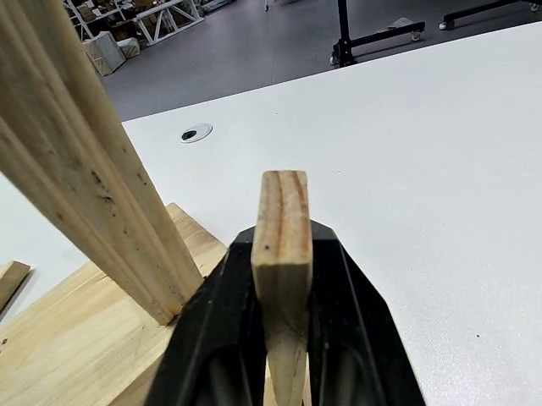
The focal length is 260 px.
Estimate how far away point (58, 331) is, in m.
0.176
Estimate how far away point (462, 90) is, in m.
0.289
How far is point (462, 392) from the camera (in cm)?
13.4
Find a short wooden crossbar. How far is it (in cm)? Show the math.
Location: (281, 212)
Endpoints: (255, 288), (310, 288)
Apparent size = 310 - 255 = 55 px
Actual size ≈ 1.3 cm
Depth = focal length · actual size / apparent size = 260 · 1.3 / 55 = 6.1 cm
